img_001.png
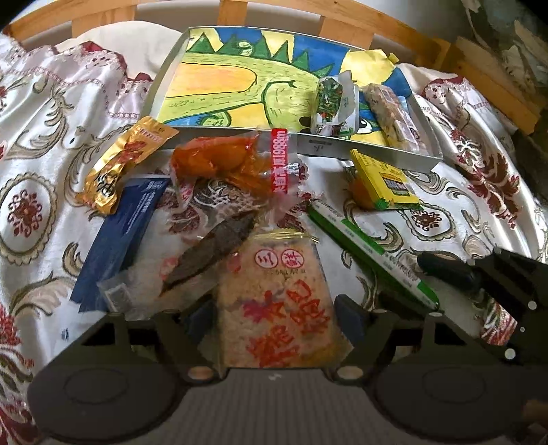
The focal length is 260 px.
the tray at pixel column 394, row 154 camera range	247 millimeters
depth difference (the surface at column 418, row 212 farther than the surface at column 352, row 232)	53 millimeters
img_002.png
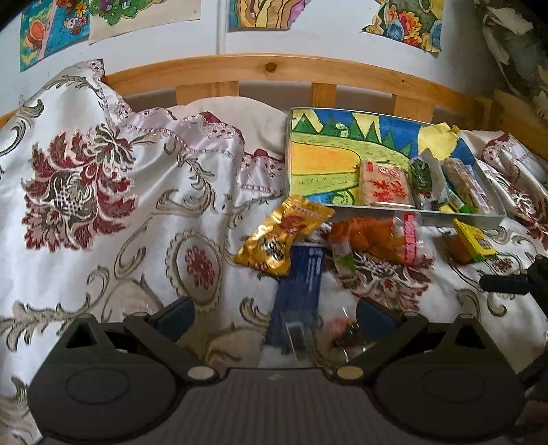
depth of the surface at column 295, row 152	394 millimeters
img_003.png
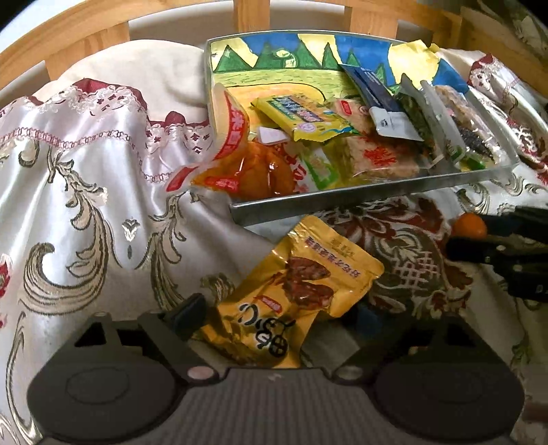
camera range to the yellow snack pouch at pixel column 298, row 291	135 millimeters
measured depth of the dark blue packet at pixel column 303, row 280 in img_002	230 millimeters
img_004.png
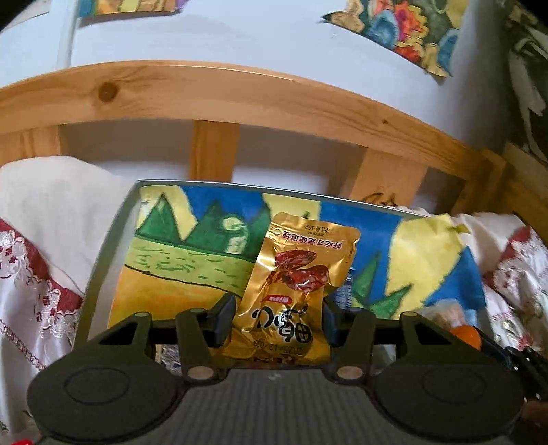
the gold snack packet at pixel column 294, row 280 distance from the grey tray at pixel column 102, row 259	143 millimeters
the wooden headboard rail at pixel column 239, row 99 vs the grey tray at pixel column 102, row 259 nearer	the grey tray
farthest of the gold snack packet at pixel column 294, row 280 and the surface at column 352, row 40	the surface at column 352, row 40
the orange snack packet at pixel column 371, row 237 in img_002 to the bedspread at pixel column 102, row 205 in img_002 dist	292 millimeters
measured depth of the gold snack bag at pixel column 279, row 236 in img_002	253 millimeters
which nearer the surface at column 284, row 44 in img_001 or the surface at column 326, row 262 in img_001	the surface at column 326, row 262 in img_001
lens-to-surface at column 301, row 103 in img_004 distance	214 millimeters
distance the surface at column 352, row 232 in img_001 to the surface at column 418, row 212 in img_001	111 millimeters
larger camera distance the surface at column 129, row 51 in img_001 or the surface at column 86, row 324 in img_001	the surface at column 129, row 51 in img_001
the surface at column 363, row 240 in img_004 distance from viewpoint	245 millimeters
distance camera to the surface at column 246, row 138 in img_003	132 millimeters
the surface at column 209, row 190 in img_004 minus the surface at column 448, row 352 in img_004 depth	162 millimeters
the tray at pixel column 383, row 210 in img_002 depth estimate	275 millimeters
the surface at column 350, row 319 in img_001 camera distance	116 millimeters
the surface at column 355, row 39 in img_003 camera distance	268 millimeters
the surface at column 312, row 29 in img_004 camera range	220 millimeters
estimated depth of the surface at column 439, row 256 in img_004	246 millimeters
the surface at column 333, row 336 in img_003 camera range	131 millimeters
